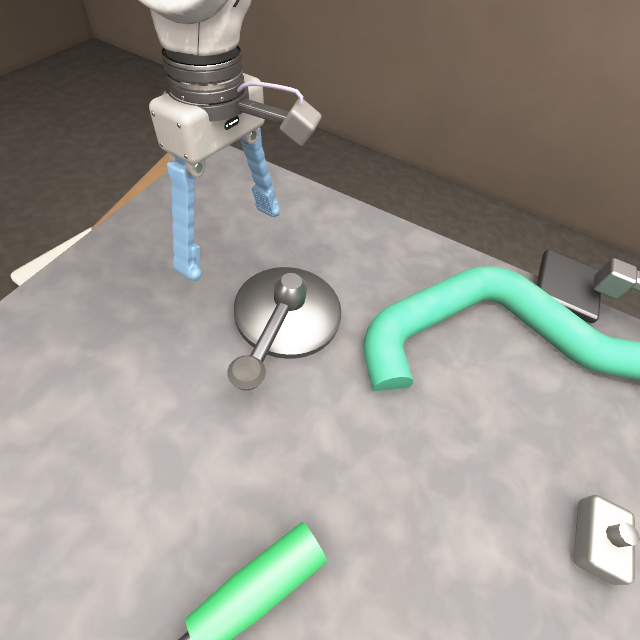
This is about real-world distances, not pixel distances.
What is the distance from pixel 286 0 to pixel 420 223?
4.087 ft

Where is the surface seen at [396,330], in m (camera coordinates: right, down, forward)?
(0.106, 0.015, 0.562)

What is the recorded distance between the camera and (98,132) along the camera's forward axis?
2055 mm

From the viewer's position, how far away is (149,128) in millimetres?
2131

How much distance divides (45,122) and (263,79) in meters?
1.150

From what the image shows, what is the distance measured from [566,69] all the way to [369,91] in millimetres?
876

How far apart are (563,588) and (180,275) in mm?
617

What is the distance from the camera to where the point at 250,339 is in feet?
1.800

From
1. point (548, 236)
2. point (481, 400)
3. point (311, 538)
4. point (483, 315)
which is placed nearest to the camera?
point (311, 538)

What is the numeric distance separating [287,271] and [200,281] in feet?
0.430

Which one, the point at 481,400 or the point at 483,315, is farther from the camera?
the point at 483,315

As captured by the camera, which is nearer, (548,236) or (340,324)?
(340,324)

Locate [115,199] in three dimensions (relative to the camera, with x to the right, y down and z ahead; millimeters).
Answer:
(-908, -535, 1803)

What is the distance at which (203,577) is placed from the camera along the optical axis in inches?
15.85

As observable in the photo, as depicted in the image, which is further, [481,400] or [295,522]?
[481,400]

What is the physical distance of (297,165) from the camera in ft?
6.960

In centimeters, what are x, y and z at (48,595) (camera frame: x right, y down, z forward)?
(-25.3, 25.7, 37.9)

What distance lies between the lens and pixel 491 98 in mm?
1864

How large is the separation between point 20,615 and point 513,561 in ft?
1.613

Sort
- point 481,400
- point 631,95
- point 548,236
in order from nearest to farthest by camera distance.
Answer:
point 481,400 → point 631,95 → point 548,236

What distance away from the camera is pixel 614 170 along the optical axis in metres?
1.853

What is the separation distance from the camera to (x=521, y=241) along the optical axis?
6.612ft

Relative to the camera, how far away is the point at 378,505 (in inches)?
18.22
